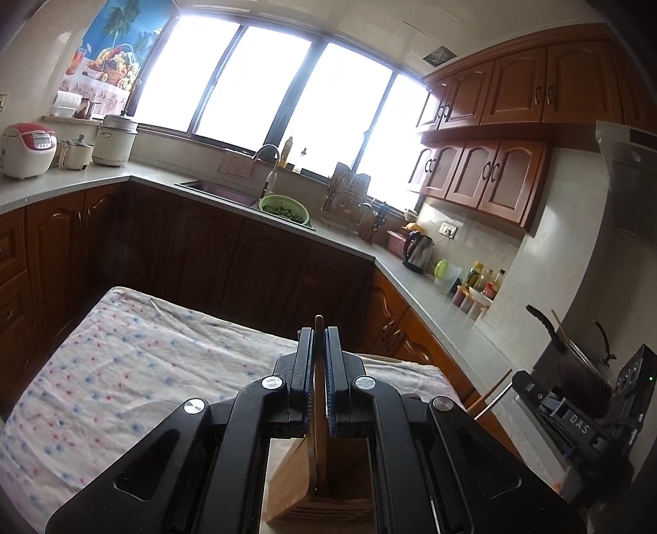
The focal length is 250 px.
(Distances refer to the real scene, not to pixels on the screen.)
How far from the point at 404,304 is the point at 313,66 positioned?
1870 millimetres

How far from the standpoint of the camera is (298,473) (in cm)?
15.0

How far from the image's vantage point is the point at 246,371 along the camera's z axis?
36.9 centimetres

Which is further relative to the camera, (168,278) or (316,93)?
(316,93)

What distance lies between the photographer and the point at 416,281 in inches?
47.72

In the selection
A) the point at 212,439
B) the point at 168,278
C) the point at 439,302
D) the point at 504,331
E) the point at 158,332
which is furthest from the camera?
the point at 168,278

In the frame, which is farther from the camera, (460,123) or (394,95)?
(394,95)

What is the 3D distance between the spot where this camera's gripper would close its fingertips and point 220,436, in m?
0.076

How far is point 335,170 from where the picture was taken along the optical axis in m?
1.632

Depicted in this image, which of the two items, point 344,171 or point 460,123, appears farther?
point 344,171

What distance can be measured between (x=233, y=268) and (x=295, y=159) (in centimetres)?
90.9

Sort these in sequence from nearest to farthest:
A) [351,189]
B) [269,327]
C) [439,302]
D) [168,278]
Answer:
[439,302] → [168,278] → [269,327] → [351,189]

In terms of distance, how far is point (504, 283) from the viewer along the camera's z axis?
83.8 centimetres

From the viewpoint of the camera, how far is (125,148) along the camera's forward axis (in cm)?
105.7

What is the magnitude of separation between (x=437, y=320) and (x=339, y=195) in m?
1.062

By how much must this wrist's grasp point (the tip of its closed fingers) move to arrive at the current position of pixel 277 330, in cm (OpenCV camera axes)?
(-22.8, 32.6, 133.0)

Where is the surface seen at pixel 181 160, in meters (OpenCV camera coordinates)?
(-0.973, -0.789, 1.533)

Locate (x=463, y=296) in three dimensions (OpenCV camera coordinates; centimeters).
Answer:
(70.8, 12.7, 106.5)

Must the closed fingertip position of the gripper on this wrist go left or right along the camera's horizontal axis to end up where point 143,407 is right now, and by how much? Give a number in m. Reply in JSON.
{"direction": "left", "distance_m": 0.213}

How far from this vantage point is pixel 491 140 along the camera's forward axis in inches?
38.17

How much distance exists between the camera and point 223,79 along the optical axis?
1.497 metres

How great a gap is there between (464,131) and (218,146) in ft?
5.551

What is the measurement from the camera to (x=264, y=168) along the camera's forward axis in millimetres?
1616

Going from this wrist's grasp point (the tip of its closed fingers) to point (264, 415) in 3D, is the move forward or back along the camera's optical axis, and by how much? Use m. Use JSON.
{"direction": "back", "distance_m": 0.063}

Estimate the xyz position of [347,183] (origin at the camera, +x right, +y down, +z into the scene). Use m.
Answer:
(0.207, -0.564, 1.587)

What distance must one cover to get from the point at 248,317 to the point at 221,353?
106.7cm

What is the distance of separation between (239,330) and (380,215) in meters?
1.388
